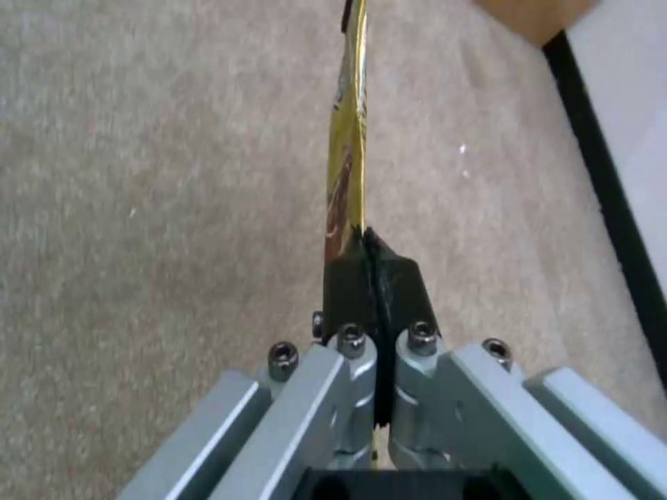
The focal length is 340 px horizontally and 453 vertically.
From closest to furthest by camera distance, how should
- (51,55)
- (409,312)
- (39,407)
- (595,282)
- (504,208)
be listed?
1. (409,312)
2. (39,407)
3. (51,55)
4. (504,208)
5. (595,282)

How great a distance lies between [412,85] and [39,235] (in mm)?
394

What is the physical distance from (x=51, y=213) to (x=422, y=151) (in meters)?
0.35

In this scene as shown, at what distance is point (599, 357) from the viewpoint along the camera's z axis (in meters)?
0.54

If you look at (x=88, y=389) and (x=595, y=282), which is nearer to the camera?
(x=88, y=389)

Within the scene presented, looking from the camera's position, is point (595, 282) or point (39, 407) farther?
point (595, 282)

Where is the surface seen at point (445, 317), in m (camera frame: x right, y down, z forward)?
(0.116, 0.052, 0.350)

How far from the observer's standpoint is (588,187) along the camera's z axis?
2.420ft

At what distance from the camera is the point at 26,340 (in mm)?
165

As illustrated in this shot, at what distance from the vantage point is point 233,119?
0.871ft

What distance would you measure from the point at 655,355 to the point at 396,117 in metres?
0.67

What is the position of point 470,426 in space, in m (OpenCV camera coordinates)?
(0.030, 0.029, 0.075)

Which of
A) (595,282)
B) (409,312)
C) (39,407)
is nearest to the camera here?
(409,312)

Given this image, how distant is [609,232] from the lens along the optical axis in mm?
705

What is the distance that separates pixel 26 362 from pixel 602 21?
984mm

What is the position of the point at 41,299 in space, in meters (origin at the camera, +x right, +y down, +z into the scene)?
(-0.151, 0.019, 0.172)

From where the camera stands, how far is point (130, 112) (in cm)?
22.1

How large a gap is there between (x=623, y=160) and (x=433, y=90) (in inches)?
19.96

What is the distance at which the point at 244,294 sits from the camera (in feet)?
0.77

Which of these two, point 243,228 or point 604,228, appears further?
point 604,228

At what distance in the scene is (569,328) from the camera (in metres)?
0.51

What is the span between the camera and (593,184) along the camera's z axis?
724 mm

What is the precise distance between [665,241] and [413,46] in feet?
1.93
